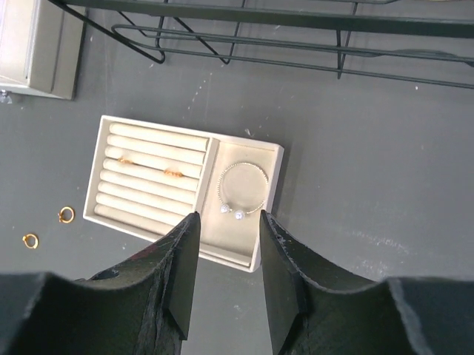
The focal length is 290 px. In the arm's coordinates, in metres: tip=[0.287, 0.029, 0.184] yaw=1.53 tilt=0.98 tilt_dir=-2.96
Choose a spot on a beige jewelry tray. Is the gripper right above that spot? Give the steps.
Beige jewelry tray: pixel (229, 239)
Going straight down, the gripper lands at: (281, 210)
Error right in the picture ≈ -0.058 m
Error up in the picture ≈ -0.034 m
Picture right, in the arm's axes = (cos(yaw), sin(yaw)) = (cos(1.53), sin(1.53)) = (0.041, 0.999)
Picture up, in the arm's axes = (-sin(yaw), cos(yaw)) = (-0.999, 0.041)
Move = error right · picture right + error up · picture up = -0.058 · (0.041, 0.999) + (-0.034) · (-0.999, 0.041) = (0.032, -0.059) m
Goal = tip + move = (0.287, 0.029) + (0.032, -0.059) = (0.319, -0.030) m
Length of the move = √(0.032² + (-0.059)²) = 0.067 m
Lined up (within 0.02 m)? 0.067 ≥ 0.02, so no
